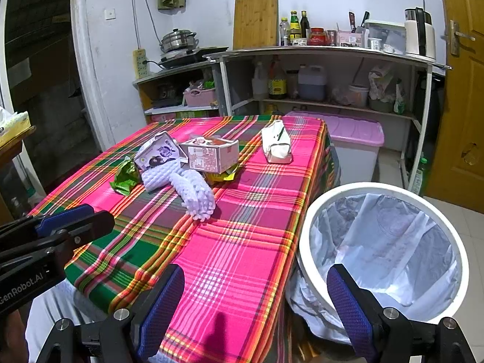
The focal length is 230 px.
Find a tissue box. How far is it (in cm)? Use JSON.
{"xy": [215, 155], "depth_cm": 27.9}
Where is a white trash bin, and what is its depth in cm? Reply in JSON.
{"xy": [397, 245], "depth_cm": 33.0}
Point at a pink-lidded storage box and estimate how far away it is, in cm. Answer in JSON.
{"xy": [358, 139], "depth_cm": 88.2}
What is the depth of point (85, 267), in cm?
21.3
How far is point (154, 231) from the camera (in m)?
0.258
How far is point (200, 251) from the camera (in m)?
0.225
